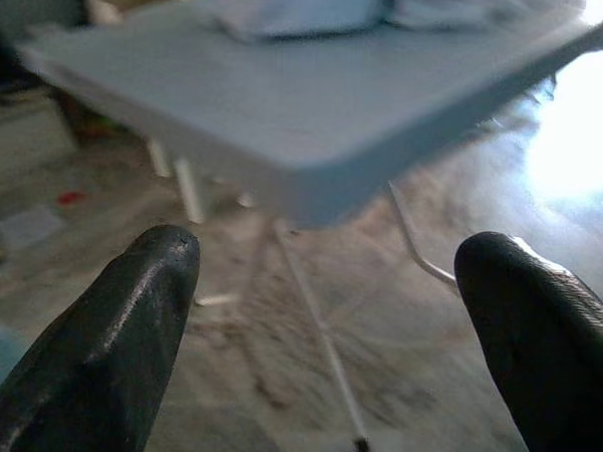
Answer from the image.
Of the spot at pixel (136, 325) and the thin white leg at (338, 371), the one farther from the camera is the thin white leg at (338, 371).
The spot at pixel (134, 439) appears at a camera distance of 6.7 cm.
From the camera's viewpoint, the closer of the spot at pixel (373, 342) and the spot at pixel (443, 106) is the spot at pixel (443, 106).
